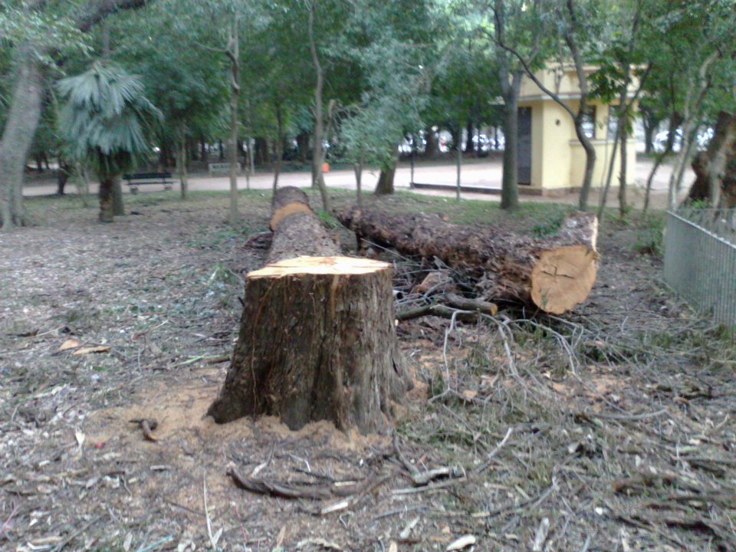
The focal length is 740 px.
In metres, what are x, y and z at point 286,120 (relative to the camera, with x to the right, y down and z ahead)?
(-2.21, -4.20, 20.09)

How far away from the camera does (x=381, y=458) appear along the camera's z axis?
4184 millimetres

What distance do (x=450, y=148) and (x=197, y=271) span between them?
37.5 meters

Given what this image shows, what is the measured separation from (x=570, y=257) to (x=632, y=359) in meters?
1.10

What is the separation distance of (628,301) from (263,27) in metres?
8.03

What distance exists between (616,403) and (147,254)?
7.75m

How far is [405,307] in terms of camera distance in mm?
6926

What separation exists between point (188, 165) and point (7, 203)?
27.4 m

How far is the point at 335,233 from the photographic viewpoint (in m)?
11.0

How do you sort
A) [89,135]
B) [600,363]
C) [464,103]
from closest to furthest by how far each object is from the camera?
[600,363], [89,135], [464,103]

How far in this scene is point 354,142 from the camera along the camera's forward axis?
1185cm

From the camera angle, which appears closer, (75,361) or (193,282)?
(75,361)

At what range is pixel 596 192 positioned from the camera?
2077 centimetres

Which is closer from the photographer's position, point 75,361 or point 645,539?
point 645,539

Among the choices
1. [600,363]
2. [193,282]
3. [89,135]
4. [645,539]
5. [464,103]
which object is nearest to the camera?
[645,539]

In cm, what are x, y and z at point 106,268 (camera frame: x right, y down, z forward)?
(-345, -10, 979)

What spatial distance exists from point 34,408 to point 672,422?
419 centimetres

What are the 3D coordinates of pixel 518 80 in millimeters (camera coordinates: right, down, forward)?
(3108, -4042, 15312)

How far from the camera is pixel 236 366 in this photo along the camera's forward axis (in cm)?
450

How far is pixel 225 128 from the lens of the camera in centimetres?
2292

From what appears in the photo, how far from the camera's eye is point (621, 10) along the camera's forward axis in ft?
41.1

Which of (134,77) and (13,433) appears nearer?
(13,433)

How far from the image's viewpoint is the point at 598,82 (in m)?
13.9
